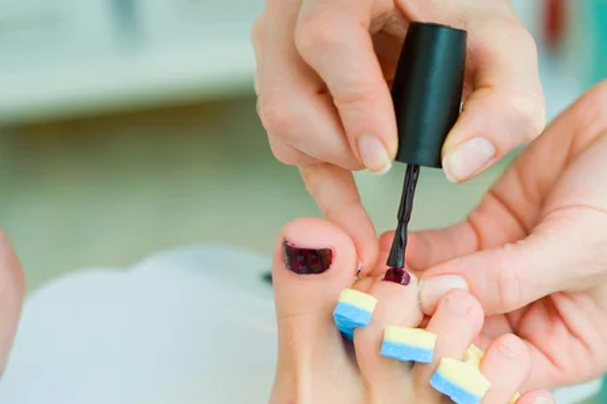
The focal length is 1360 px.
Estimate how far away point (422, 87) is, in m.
0.365
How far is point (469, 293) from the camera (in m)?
0.400
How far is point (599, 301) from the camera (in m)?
0.437
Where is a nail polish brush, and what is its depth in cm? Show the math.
Location: (424, 115)
Opposite edges: (394, 281), (441, 26)
Size in pixels = sqrt((441 - 394)^2 + (281 - 26)^2) = 259 px
True size: about 7.0 cm
Depth = focal length * true size / size in pixels = 1360 * 7.0 / 259 = 36.8 cm
